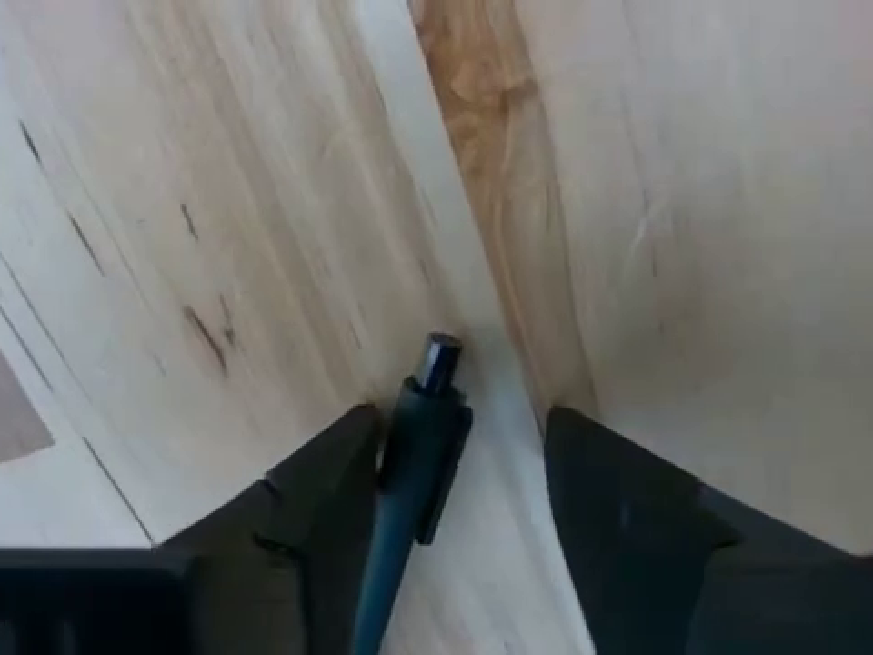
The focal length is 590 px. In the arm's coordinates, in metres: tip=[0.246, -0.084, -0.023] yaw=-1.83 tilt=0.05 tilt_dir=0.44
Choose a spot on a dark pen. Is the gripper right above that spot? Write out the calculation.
Dark pen: pixel (419, 453)
Spot straight below the gripper: (471, 435)
Offset right in the picture ≈ -0.009 m
Offset up in the picture ≈ 0.003 m
Picture right, in the arm's axes = (cos(yaw), sin(yaw)) = (cos(-1.83), sin(-1.83)) = (-0.256, -0.967)
Picture up, in the arm's axes = (-sin(yaw), cos(yaw)) = (0.967, -0.256)
Move = offset right · picture right + offset up · picture up = -0.009 · (-0.256, -0.967) + 0.003 · (0.967, -0.256) = (0.005, 0.008) m
Goal = tip + move = (0.246, -0.084) + (0.005, 0.008) = (0.251, -0.076) m
Length of the move = √(0.005² + 0.008²) = 0.009 m
Lined up (within 0.02 m)? 0.009 < 0.02, so yes
